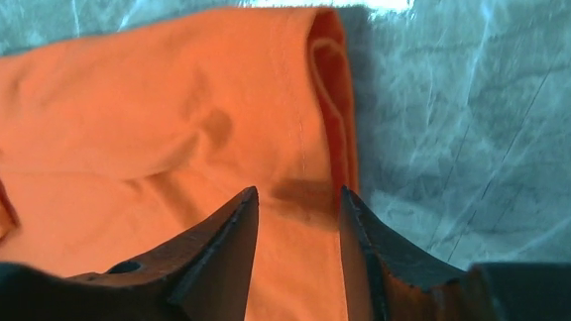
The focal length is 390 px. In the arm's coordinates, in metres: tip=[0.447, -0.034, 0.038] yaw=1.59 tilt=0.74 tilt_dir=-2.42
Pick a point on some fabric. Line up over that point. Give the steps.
Fabric: at (123, 135)
Going straight down, the gripper lands at: (310, 188)
Offset right in the picture ≈ -0.115 m
Offset up in the picture ≈ 0.005 m
Picture right, in the arm's axes = (cos(yaw), sin(yaw)) = (cos(1.59), sin(1.59)) = (-0.019, 1.000)
Picture up, in the arm's axes = (-sin(yaw), cos(yaw)) = (-1.000, -0.019)
Move = offset right × picture right + offset up × picture up = -0.115 × (-0.019, 1.000) + 0.005 × (-1.000, -0.019) = (-0.003, -0.115) m
Target = tip + move = (0.447, -0.034) + (-0.003, -0.115) = (0.444, -0.149) m
Distance to move = √((-0.003)² + (-0.115)²) = 0.115 m
Lined up before moving (within 0.02 m)? 0.115 ≥ 0.02, so no
